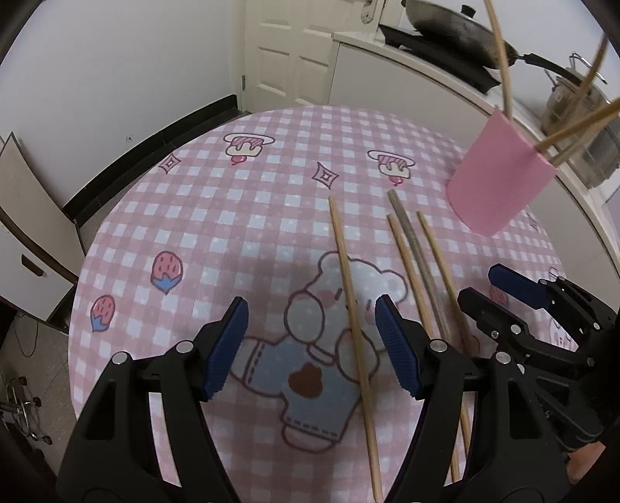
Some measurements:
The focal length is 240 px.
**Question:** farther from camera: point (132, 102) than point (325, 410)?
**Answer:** yes

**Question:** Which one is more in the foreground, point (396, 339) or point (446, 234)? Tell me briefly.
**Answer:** Looking at point (396, 339) and point (446, 234), the camera sits closer to point (396, 339).

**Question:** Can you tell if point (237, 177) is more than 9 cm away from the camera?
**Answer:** yes

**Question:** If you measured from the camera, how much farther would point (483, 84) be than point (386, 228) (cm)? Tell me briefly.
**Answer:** Point (483, 84) is farther from the camera than point (386, 228) by 11.0 cm.

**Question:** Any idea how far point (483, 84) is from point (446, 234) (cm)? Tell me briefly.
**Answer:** The real-world distance between point (483, 84) and point (446, 234) is approximately 37.1 cm.

